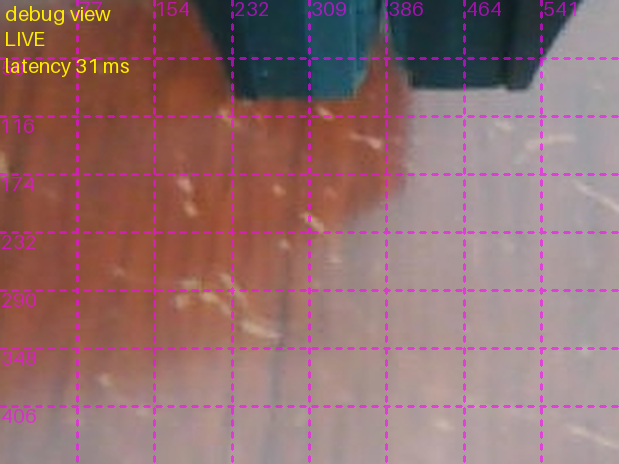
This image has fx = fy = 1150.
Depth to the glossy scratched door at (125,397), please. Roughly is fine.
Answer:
108 millimeters.
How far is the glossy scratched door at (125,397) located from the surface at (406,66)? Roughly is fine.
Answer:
40 millimeters.
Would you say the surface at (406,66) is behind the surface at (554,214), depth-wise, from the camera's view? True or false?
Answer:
False.
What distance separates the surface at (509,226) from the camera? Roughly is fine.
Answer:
129 millimeters.
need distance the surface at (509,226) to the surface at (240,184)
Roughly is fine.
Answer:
31 millimeters.
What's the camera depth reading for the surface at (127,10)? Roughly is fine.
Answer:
124 millimeters.
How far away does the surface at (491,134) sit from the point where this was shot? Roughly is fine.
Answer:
133 millimeters.
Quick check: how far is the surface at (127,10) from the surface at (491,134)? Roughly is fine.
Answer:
42 millimeters.
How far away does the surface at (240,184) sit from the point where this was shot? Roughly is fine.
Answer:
121 millimeters.
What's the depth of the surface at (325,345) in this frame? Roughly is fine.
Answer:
116 millimeters.
